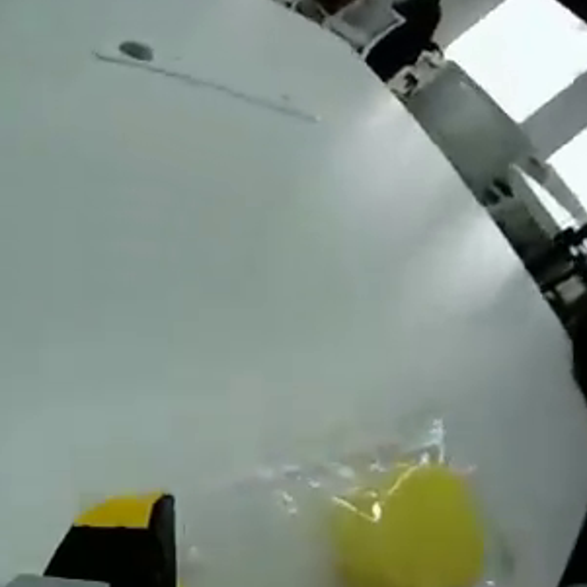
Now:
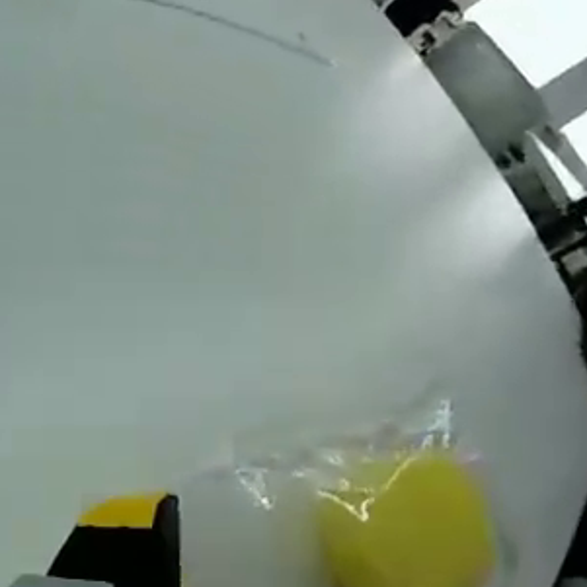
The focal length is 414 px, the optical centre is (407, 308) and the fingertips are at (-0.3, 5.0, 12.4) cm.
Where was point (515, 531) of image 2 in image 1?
[513, 538]
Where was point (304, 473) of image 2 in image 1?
[319, 483]
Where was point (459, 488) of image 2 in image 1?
[458, 496]
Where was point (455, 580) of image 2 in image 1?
[457, 575]
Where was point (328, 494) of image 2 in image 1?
[341, 500]
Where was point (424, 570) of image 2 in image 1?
[428, 567]
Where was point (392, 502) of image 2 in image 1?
[397, 505]
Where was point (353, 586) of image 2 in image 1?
[363, 583]
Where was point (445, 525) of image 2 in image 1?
[444, 525]
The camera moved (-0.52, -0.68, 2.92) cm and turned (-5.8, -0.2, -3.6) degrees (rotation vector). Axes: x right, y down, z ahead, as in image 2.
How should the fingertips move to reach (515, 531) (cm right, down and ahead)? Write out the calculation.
Match in image 1: (513, 538)
Lens distortion: too large to triangulate
Depth by eye: about 26.2 cm
Right of the camera: about 7.9 cm
Down from the camera: about 16.2 cm
From the fingertips = (right, down, depth) - fingertips = (7.9, 16.2, 26.2) - (-0.3, 5.0, 12.4) = (8.2, 11.2, 13.8) cm
Between the fingers? no
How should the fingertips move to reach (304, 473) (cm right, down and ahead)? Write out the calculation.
Match in image 1: (319, 483)
Lens distortion: too large to triangulate
Depth by eye: about 16.7 cm
Right of the camera: about -4.5 cm
Down from the camera: about 7.2 cm
From the fingertips = (right, down, depth) - fingertips = (-4.5, 7.2, 16.7) - (-0.3, 5.0, 12.4) = (-4.2, 2.2, 4.3) cm
Between the fingers? no
